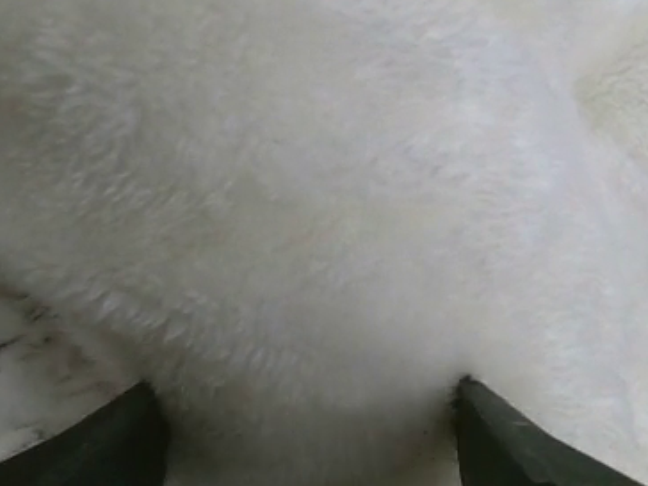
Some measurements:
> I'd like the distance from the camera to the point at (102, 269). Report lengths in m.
Around 0.124 m.
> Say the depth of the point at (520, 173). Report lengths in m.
Around 0.140 m.
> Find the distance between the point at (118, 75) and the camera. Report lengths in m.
Around 0.115 m.
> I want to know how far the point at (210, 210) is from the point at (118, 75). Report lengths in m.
Around 0.026 m.
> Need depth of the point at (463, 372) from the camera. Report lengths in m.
Around 0.137 m.
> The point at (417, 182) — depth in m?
Around 0.128 m.
